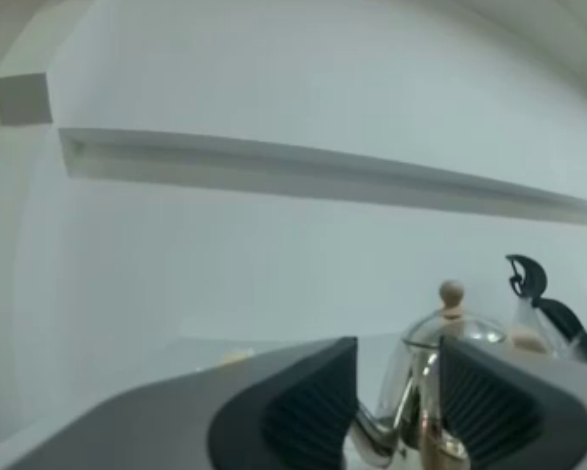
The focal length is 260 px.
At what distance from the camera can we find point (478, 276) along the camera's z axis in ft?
3.008

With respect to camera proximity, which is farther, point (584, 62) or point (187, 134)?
point (584, 62)

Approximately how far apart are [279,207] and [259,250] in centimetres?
16.4

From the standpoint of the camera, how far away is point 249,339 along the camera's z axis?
86.9 cm

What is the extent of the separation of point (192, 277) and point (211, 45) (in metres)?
0.841

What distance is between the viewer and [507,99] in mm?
951

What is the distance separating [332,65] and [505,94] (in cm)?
99.7

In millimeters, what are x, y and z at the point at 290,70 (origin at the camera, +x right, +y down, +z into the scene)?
(-47, -604, 885)

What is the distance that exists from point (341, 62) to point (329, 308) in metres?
0.953

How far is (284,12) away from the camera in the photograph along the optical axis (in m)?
0.944

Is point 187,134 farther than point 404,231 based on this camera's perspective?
No

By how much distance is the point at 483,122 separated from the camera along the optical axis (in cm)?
90.7

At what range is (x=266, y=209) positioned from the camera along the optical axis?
936 mm

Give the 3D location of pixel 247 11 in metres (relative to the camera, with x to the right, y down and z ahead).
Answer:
(-0.274, -0.935, 0.934)

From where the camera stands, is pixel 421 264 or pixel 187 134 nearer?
pixel 187 134

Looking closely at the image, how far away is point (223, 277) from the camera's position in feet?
2.942

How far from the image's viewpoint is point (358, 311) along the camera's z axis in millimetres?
890

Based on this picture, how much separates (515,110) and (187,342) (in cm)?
183.8

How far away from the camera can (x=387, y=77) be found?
0.911m

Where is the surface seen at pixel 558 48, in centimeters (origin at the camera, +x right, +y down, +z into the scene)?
(197.1, -155.3, 100.9)

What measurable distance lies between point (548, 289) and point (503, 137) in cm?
87.8
